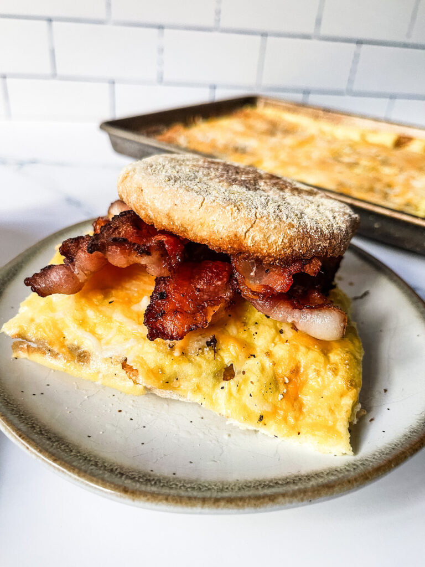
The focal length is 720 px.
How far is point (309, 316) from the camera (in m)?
0.279
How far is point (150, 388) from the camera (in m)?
0.280
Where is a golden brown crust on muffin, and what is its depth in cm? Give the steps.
Pixel: (237, 209)
Endpoints: (118, 181), (352, 234)
Size in the image = √((352 - 118)² + (234 - 181)²) = 240 px
Physical size ≈ 9.2 cm
Depth = focal length × physical size / size in the image = 720 × 9.2 / 240 = 27.6 cm
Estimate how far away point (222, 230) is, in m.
0.268
